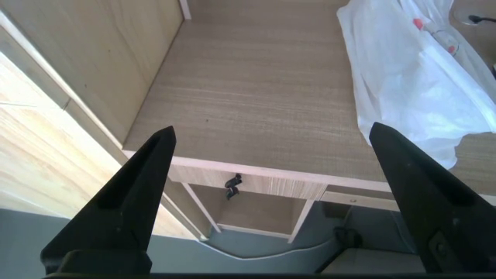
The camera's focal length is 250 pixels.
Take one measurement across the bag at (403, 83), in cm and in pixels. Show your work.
True span ≈ 20.0 cm
Edges: (354, 93), (488, 67)
Apparent span = √((488 - 354)² + (93 - 67)²) = 136 px
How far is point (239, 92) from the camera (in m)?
0.420
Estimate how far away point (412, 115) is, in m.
0.271
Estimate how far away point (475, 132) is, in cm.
25.2
